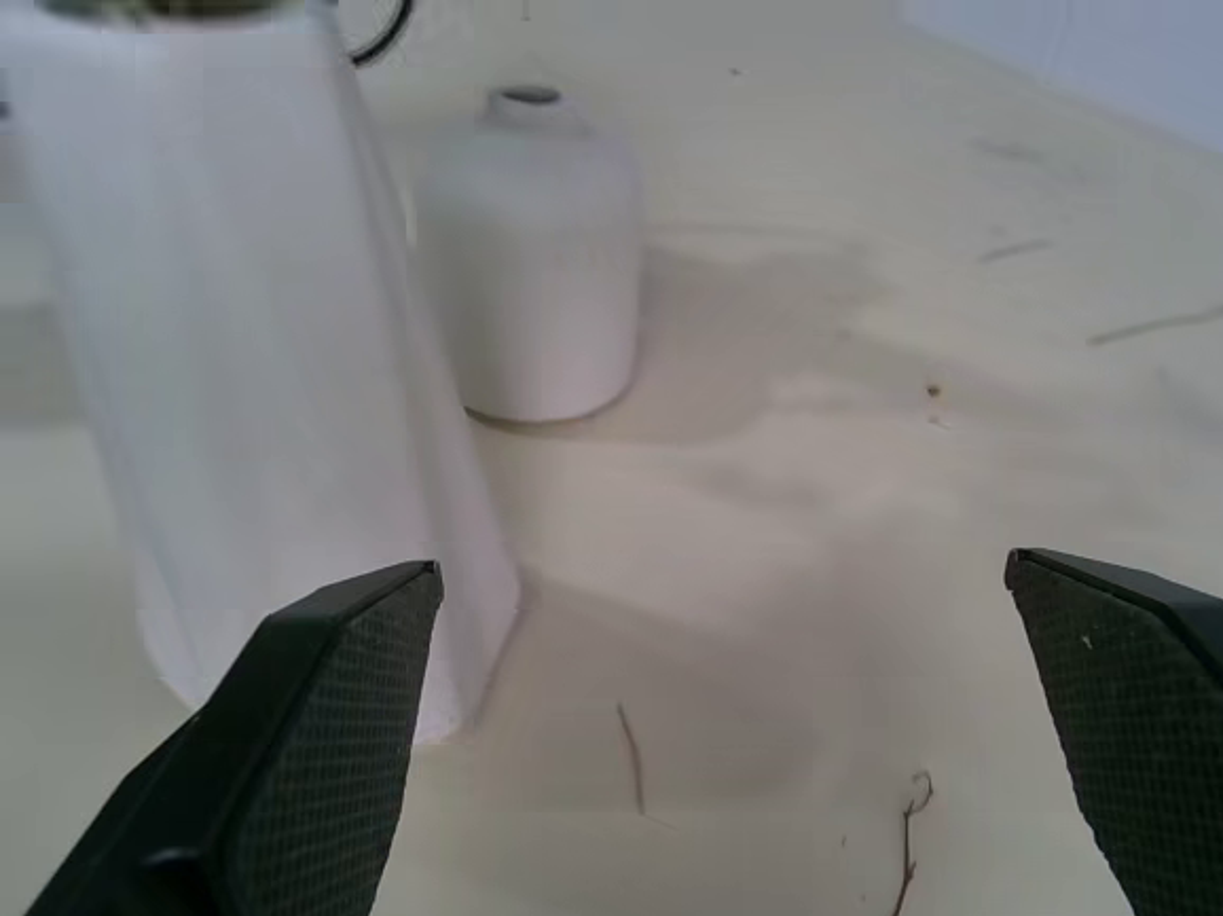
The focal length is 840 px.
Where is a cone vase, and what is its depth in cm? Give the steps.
Position in the image: (274, 362)
Edges: (86, 406), (430, 316)
Size in pixels = √((430 − 86)² + (406 − 316)²) = 356 px
True size ≈ 5.5 cm
Depth = focal length × true size ÷ size in pixels = 840 × 5.5 ÷ 356 = 13.0 cm
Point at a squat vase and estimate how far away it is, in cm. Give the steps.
Position in the image: (534, 252)
Edges: (530, 85), (530, 422)
Size in pixels = 422 − 85 = 337 px
True size ≈ 10.0 cm
Depth = focal length × true size ÷ size in pixels = 840 × 10.0 ÷ 337 = 24.9 cm
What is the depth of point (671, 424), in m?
0.29
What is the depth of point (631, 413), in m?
0.30
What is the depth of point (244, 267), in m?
0.12
